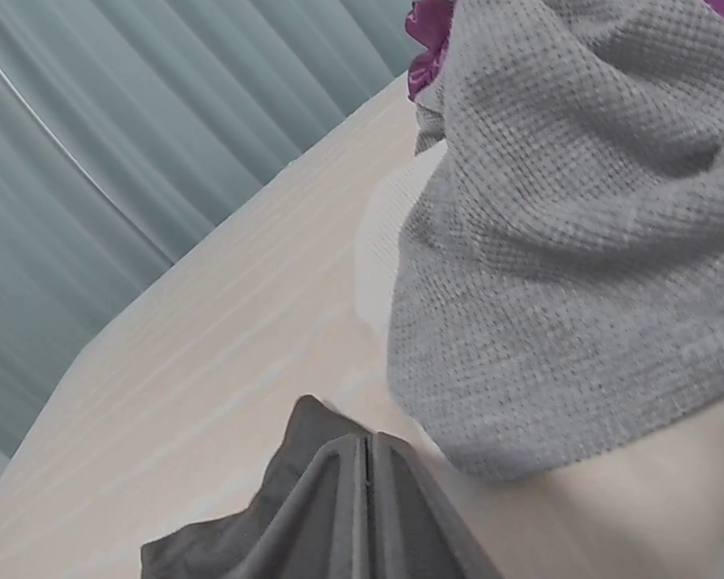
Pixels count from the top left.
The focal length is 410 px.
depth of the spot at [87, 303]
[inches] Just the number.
55.7

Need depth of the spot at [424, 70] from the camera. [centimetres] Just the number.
26.6

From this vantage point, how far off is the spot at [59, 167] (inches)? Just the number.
46.3

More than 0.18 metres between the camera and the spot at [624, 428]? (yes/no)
no

